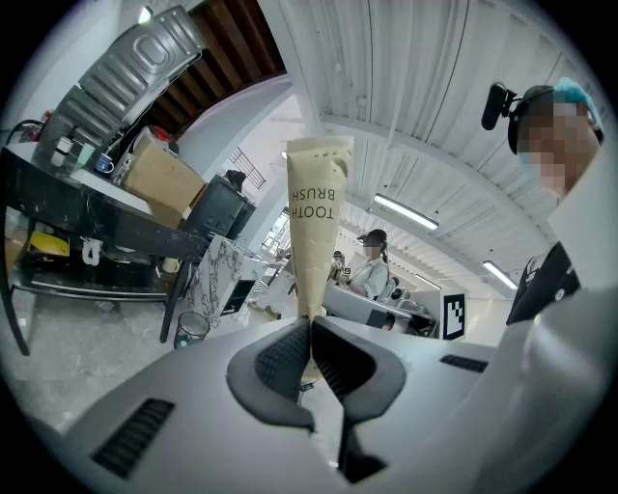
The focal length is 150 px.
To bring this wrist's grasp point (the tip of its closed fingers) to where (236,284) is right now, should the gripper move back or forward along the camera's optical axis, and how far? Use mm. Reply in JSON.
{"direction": "forward", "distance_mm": 1054}

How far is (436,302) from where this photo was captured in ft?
0.384

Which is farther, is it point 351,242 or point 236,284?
point 351,242

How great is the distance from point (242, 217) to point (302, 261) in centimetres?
211.6

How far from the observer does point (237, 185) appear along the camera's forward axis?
1518 mm

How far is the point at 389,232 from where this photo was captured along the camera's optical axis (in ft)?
12.287

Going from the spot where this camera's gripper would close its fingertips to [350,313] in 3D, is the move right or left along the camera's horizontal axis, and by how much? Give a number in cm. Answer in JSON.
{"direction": "right", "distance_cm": 3.2}

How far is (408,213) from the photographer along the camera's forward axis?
1946 mm

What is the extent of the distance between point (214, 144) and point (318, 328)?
1.794 m

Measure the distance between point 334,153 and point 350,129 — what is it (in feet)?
6.729

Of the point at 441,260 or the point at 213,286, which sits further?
the point at 441,260

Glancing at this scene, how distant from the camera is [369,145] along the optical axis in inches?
69.69

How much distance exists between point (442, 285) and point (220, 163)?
612.4 cm

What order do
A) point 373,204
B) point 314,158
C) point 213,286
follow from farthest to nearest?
point 373,204 → point 213,286 → point 314,158

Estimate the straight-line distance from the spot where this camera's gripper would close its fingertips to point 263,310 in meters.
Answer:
2.283

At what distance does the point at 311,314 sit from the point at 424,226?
11.371 ft

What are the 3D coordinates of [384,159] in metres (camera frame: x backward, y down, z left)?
(-1.842, -1.287, -1.127)

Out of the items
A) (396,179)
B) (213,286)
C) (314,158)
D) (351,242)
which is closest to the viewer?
(314,158)

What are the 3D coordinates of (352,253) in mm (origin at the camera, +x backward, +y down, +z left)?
(-4842, 262, -1492)

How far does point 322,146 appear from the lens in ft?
0.327

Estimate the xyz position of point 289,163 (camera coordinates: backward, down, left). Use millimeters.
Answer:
(-104, -64, 16)

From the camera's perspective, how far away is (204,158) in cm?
111.6

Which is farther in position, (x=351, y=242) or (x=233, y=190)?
(x=351, y=242)

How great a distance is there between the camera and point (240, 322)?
1.499 metres

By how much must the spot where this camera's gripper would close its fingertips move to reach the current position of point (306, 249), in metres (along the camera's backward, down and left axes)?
(0.008, -0.051, 0.010)

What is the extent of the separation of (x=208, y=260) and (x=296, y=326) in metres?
1.445

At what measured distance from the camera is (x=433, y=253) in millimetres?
3194
